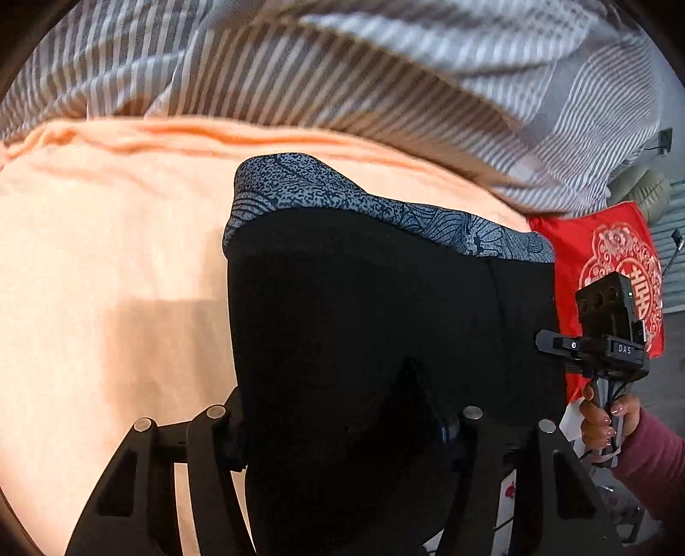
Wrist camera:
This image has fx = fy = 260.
Q1. Point (209, 270) and the grey patterned waistband near (385, 209): which is further from the camera? Write 'none' for anything that's not in the picture.
A1. point (209, 270)

Q2. Next, the distance between point (146, 400) and point (570, 230). Use millimetres.
A2. 686 mm

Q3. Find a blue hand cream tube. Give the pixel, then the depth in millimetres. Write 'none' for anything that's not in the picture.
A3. none

Q4. Please identify which of point (426, 379) and point (140, 341) is nearest the camera.
A4. point (426, 379)

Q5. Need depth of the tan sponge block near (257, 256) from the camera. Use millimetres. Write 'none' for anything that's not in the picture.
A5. none

